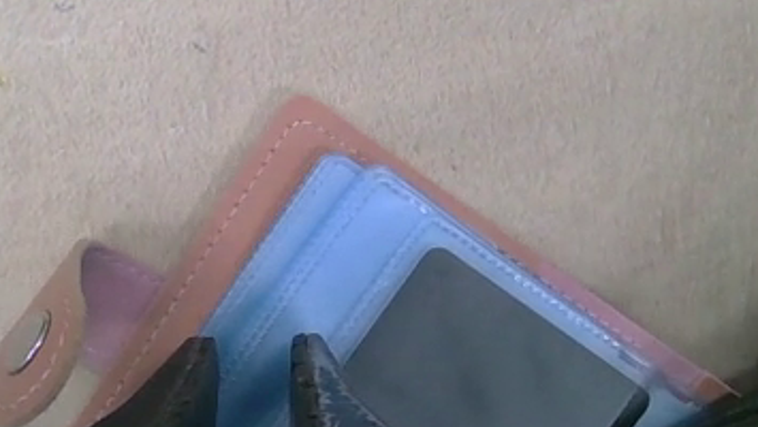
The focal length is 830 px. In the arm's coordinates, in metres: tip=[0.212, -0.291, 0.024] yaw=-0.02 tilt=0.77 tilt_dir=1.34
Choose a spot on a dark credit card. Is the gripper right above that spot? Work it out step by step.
Dark credit card: at (490, 378)
Spot straight below the gripper: (248, 349)
Offset right in the image ~ 0.047 m
Offset up in the image ~ -0.008 m
Image right, in the arm's axes = (cos(yaw), sin(yaw)) = (cos(-0.02), sin(-0.02)) = (1.000, -0.020)
Image up, in the arm's axes = (-sin(yaw), cos(yaw)) = (0.020, 1.000)
Move = offset right * image right + offset up * image up = 0.047 * (1.000, -0.020) + (-0.008) * (0.020, 1.000) = (0.047, -0.009) m
Goal = tip + move = (0.212, -0.291) + (0.047, -0.009) = (0.259, -0.300) m
Distance to move = sqrt(0.047**2 + (-0.009)**2) = 0.048 m
Lined up (within 0.02 m)? 0.048 >= 0.02, so no
